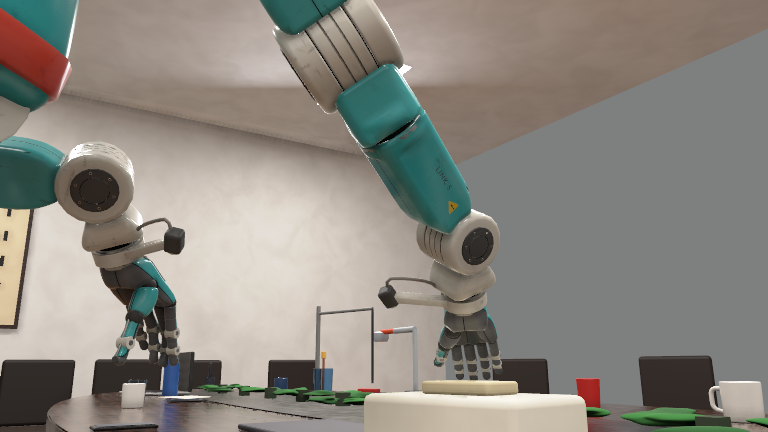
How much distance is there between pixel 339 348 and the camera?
6.635 m

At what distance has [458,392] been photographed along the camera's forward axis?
54.6cm

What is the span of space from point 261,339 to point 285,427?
507.7cm

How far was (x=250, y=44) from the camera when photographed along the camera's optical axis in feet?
15.782

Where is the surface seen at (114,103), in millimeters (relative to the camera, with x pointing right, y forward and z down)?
(-2626, 5870, -1096)

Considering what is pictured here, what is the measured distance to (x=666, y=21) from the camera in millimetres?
4516

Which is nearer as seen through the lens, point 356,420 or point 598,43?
point 356,420

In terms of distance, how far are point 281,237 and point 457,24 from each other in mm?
3093

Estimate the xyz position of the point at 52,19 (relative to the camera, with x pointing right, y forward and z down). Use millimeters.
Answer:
(-211, 383, -125)

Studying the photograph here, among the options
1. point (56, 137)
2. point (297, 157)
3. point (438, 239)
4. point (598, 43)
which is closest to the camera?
point (438, 239)

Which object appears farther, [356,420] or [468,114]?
[468,114]

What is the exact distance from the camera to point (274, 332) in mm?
6269

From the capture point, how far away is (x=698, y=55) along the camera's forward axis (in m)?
5.013

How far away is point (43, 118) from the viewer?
5505 millimetres

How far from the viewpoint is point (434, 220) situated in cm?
51.0

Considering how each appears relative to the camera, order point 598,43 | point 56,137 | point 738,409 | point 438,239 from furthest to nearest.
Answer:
point 56,137 > point 598,43 > point 738,409 > point 438,239

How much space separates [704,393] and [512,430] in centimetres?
402.8

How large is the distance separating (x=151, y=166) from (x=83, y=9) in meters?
1.898

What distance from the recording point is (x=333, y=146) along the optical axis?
703.8cm

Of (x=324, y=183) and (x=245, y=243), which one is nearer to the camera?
(x=245, y=243)

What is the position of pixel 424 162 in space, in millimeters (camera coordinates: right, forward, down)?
(33, 488, -43)

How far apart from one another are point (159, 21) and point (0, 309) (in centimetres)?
273.8

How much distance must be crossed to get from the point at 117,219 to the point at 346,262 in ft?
21.124
